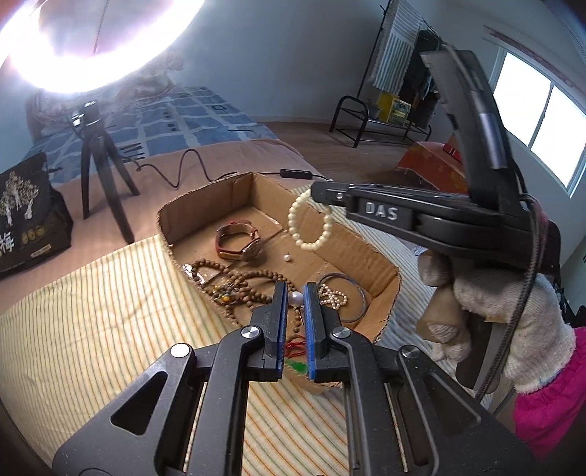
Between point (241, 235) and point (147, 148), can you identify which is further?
point (147, 148)

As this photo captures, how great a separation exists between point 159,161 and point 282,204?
313 mm

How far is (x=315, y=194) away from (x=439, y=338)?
0.473 ft

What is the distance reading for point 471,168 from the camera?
7.2cm

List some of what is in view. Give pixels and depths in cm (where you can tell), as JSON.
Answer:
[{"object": "small pearl earring", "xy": [296, 298]}, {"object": "brown leather bracelet", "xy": [238, 244]}, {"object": "loose pearl", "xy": [288, 258], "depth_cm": 29.5}, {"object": "cardboard box", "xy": [167, 227], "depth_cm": 24.8}, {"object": "wooden bead necklace", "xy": [234, 282]}, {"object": "striped cloth", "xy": [92, 311]}]

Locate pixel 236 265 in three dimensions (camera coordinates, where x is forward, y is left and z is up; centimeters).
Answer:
(27.1, 7.0, -4.3)

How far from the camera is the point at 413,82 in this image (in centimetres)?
156.3

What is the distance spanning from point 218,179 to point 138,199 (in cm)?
15.7

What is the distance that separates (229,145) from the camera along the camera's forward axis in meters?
0.514

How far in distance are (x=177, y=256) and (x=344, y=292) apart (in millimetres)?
216

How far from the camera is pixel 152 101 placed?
2.456 feet

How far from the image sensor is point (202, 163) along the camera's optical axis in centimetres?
43.0

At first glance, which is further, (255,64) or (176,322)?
(255,64)

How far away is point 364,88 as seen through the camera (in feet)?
5.391

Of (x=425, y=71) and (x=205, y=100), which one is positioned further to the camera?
(x=425, y=71)

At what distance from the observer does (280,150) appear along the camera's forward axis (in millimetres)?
555

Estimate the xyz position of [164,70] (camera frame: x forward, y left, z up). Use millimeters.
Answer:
(661, 550, 685)

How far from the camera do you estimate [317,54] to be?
143.9cm
